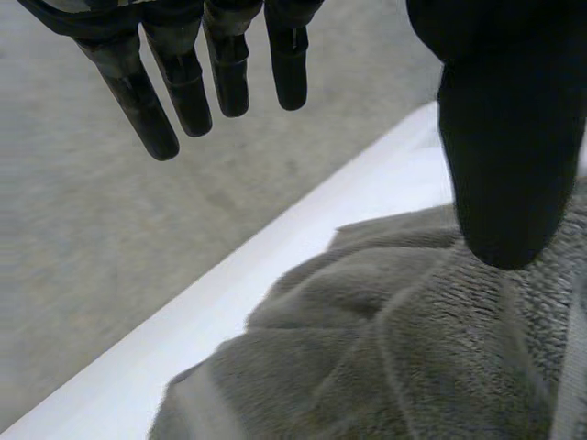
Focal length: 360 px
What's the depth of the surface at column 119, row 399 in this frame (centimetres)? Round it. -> about 43 centimetres
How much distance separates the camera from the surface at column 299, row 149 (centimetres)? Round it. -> about 83 centimetres
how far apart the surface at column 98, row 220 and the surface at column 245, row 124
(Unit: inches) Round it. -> about 13 inches
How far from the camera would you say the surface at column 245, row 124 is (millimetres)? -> about 762 millimetres
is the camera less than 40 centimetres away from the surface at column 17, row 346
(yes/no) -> no
